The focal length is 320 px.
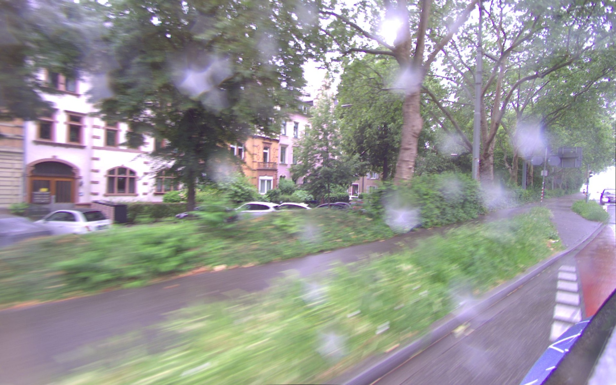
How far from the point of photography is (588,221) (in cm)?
1471

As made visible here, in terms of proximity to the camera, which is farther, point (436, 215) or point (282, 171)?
point (282, 171)

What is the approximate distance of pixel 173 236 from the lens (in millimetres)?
5001

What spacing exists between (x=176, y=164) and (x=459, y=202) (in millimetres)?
13290

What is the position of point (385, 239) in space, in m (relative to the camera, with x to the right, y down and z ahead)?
(2.14, 1.29, 8.37)

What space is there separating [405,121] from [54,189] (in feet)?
100

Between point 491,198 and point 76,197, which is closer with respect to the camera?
point 491,198

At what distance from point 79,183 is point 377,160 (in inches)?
1031

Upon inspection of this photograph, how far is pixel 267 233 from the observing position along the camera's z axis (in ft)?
21.7

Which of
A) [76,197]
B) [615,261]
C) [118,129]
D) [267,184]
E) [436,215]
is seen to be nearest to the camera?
[615,261]

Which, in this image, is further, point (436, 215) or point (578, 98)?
point (578, 98)

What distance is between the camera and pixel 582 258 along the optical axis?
6.84 meters

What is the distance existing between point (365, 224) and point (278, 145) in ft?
106

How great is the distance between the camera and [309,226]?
7.25 meters

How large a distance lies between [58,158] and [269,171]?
19.7 m

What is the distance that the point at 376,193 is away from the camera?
10479mm

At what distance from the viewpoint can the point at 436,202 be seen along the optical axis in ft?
37.9

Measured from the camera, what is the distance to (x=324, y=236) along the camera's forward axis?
7231mm

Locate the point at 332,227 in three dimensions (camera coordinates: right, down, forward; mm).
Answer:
(698, 922, 7844)

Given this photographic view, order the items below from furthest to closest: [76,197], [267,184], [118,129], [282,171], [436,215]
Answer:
[282,171], [267,184], [118,129], [76,197], [436,215]

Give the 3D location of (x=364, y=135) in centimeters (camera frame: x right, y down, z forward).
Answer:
(582, -498, 3078)

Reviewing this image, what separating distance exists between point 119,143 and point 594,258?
16.9 metres

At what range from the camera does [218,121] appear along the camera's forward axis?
17294mm
